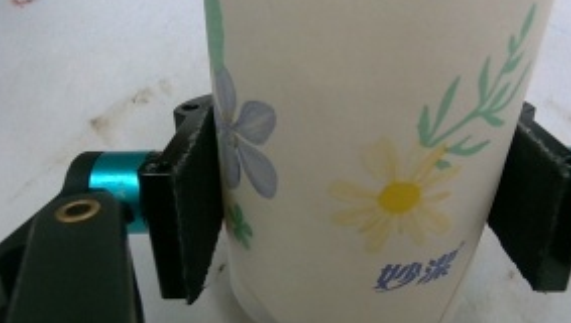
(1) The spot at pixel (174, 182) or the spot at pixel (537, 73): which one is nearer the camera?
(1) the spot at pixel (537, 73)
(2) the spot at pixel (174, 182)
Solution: 2
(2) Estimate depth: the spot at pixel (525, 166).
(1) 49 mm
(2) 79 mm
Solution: 2
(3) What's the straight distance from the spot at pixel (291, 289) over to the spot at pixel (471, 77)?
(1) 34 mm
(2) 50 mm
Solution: 2
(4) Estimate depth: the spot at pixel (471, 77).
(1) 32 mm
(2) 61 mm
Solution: 2
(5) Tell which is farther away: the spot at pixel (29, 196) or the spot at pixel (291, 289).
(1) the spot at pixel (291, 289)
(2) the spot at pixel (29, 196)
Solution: 2
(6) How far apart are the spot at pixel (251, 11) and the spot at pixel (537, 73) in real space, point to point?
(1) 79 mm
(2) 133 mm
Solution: 2
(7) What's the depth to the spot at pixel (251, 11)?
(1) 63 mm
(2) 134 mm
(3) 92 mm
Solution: 1
